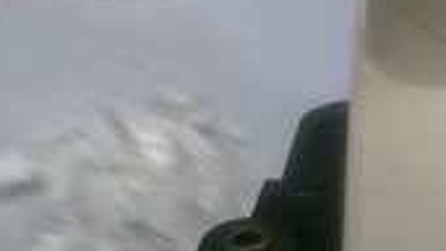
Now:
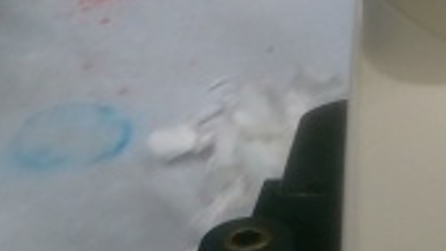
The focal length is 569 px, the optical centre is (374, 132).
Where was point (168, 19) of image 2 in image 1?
[24, 28]
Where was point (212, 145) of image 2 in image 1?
[48, 176]
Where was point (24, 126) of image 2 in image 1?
out of view
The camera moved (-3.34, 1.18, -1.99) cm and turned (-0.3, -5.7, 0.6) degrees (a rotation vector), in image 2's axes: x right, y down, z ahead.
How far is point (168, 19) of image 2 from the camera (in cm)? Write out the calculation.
Same point in image 1: (24, 28)
Lens distortion: small
With the camera's turn undone = (24, 28) rotated by (0.3, 5.7, -0.6) degrees = (96, 34)
Parallax in x = 96 - 168 = -72 px
Pixels from centre = 96 - 374 = -278 px
Depth = (focal length * move right - pixels from centre * move ahead) / parallax = (569 * (-3.34) - (-278) * (-1.99)) / (-72) = (-1900.46 - 553.22) / (-72) = -2453.68 / (-72) = 34.1 cm
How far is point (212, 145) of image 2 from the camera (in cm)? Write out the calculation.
Same point in image 1: (48, 176)
Lens distortion: small
With the camera's turn undone = (48, 176) rotated by (0.3, 5.7, -0.6) degrees = (120, 174)
Parallax in x = 120 - 212 = -92 px
Pixels from centre = 120 - 374 = -254 px
Depth = (focal length * move right - pixels from centre * move ahead) / parallax = (569 * (-3.34) - (-254) * (-1.99)) / (-92) = (-1900.46 - 505.46) / (-92) = -2405.92 / (-92) = 26.2 cm
